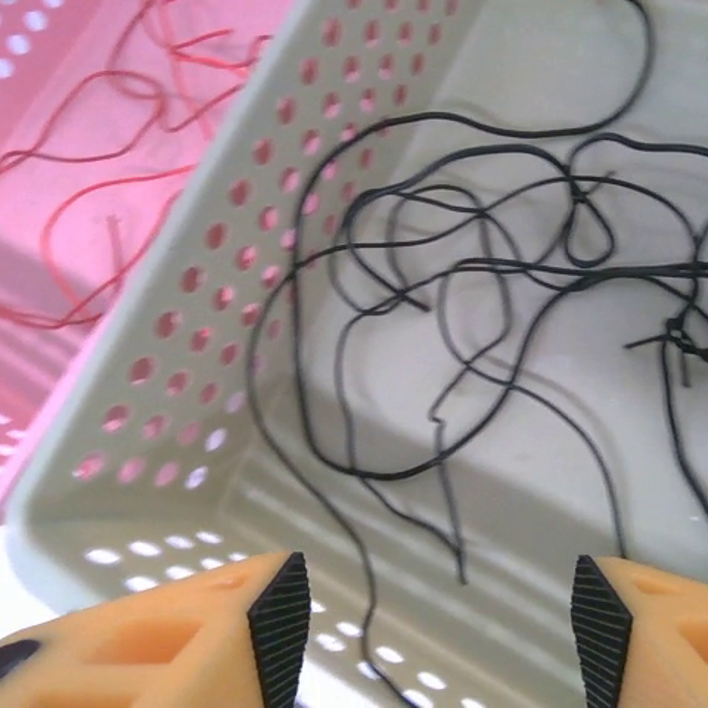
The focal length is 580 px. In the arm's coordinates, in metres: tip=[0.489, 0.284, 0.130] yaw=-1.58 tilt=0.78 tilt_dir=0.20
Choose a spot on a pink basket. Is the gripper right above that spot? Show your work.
Pink basket: at (33, 50)
Going straight down, the gripper lands at: (507, 559)
Offset right in the image: about -0.231 m
Offset up in the image: about 0.242 m
Image right, in the arm's axes = (cos(yaw), sin(yaw)) = (cos(-1.58), sin(-1.58)) = (-0.009, -1.000)
Image up, in the arm's axes = (-sin(yaw), cos(yaw)) = (1.000, -0.009)
Move = offset right * image right + offset up * image up = -0.231 * (-0.009, -1.000) + 0.242 * (1.000, -0.009) = (0.244, 0.229) m
Goal = tip + move = (0.489, 0.284) + (0.244, 0.229) = (0.733, 0.513) m
Distance to move = sqrt(0.244^2 + 0.229^2) = 0.335 m
Lined up (within 0.02 m)? 0.335 >= 0.02, so no
